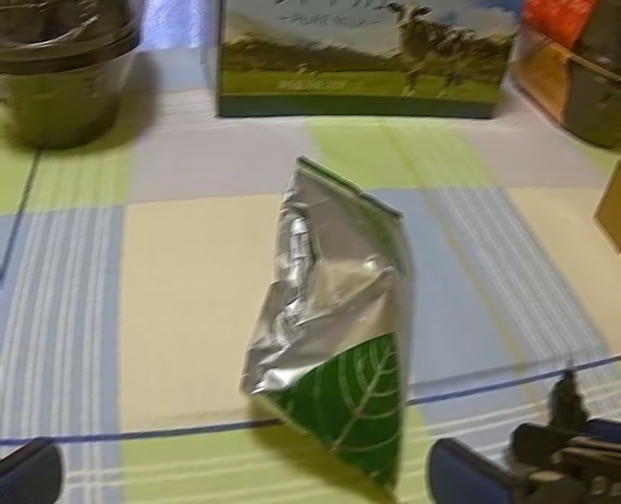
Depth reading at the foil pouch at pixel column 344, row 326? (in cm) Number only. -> 24.0
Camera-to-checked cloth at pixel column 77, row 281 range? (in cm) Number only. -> 29.6
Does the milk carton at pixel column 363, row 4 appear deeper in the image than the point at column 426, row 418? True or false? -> true
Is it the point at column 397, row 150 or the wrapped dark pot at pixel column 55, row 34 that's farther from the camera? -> point at column 397, row 150
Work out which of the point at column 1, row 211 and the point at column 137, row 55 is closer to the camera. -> point at column 1, row 211
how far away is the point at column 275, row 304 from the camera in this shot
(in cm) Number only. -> 27.1
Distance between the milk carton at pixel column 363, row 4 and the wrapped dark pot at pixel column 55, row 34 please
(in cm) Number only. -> 23.5
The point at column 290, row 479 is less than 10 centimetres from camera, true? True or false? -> false
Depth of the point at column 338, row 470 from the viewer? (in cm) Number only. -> 23.5
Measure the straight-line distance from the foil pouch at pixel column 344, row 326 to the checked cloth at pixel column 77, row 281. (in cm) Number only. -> 15.6
